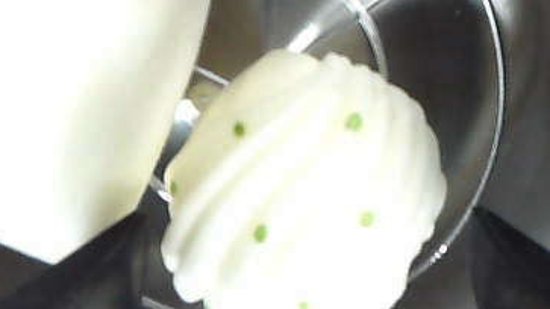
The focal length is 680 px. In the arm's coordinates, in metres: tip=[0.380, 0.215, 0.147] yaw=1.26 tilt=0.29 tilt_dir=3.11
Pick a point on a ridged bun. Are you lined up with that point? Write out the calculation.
Ridged bun: at (302, 193)
Where the gripper would land: (313, 233)
Error right in the picture ~ -0.002 m
Error up in the picture ~ 0.010 m
Picture right, in the arm's axes = (cos(yaw), sin(yaw)) = (cos(1.26), sin(1.26)) = (0.306, 0.952)
Picture up, in the arm's axes = (-sin(yaw), cos(yaw)) = (-0.952, 0.306)
Move = error right * picture right + error up * picture up = -0.002 * (0.306, 0.952) + 0.010 * (-0.952, 0.306) = (-0.010, 0.001) m
Goal = tip + move = (0.380, 0.215) + (-0.010, 0.001) = (0.370, 0.216) m
Distance to move = sqrt((-0.010)**2 + 0.001**2) = 0.010 m
Lined up (within 0.02 m)? 0.010 < 0.02, so yes
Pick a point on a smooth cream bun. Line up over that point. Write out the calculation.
Smooth cream bun: at (53, 78)
Where the gripper would land: (313, 233)
Error right in the picture ~ -0.039 m
Error up in the picture ~ 0.030 m
Picture right, in the arm's axes = (cos(yaw), sin(yaw)) = (cos(1.26), sin(1.26)) = (0.306, 0.952)
Picture up, in the arm's axes = (-sin(yaw), cos(yaw)) = (-0.952, 0.306)
Move = error right * picture right + error up * picture up = -0.039 * (0.306, 0.952) + 0.030 * (-0.952, 0.306) = (-0.040, -0.028) m
Goal = tip + move = (0.380, 0.215) + (-0.040, -0.028) = (0.340, 0.187) m
Distance to move = sqrt((-0.040)**2 + (-0.028)**2) = 0.049 m
Already lined up (within 0.02 m)? 0.049 >= 0.02, so no
